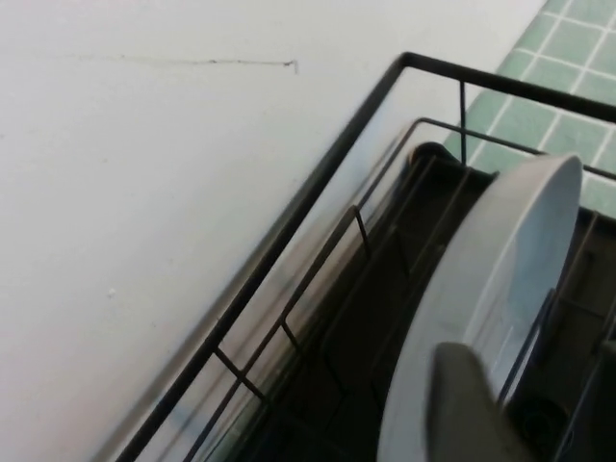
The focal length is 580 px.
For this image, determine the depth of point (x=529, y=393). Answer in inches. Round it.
Roughly 14 inches.
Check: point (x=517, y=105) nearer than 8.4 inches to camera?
no
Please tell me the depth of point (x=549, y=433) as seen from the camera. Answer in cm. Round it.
About 35 centimetres from the camera.
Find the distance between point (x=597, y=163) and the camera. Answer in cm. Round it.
46 centimetres or so.
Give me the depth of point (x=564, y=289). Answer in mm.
That's 402 millimetres.
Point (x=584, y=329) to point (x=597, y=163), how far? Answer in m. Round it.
Close to 0.15 metres.
